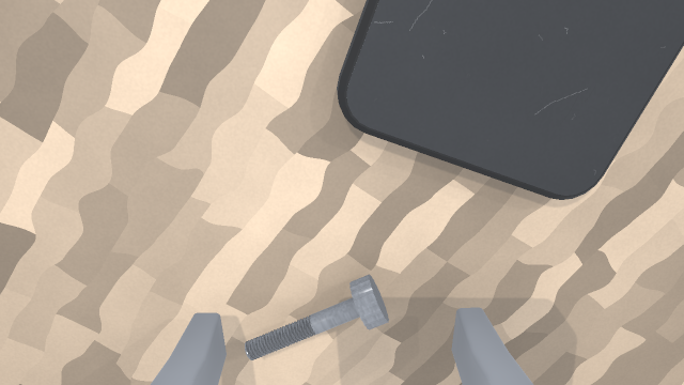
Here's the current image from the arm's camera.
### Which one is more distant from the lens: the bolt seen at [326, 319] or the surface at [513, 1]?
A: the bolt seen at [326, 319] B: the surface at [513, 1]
A

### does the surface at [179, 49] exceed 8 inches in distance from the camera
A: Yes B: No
B

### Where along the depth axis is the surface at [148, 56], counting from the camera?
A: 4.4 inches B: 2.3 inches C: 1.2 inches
A

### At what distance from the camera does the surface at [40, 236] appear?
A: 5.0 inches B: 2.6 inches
A

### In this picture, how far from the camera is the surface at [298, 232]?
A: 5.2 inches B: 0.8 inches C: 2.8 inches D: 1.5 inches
A

